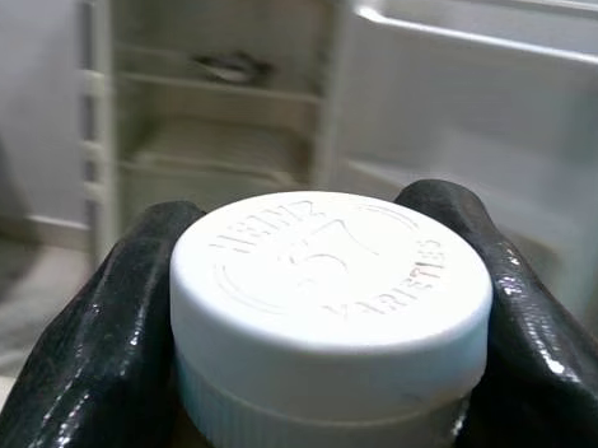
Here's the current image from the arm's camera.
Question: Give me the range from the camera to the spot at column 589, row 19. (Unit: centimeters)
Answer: ~48.3 cm

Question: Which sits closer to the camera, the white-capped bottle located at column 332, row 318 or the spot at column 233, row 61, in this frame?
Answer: the white-capped bottle located at column 332, row 318

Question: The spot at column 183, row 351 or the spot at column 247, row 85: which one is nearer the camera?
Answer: the spot at column 183, row 351

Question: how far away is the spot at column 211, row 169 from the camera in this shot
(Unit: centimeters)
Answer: ~93.1 cm

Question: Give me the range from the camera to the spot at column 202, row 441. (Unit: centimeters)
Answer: ~6.5 cm

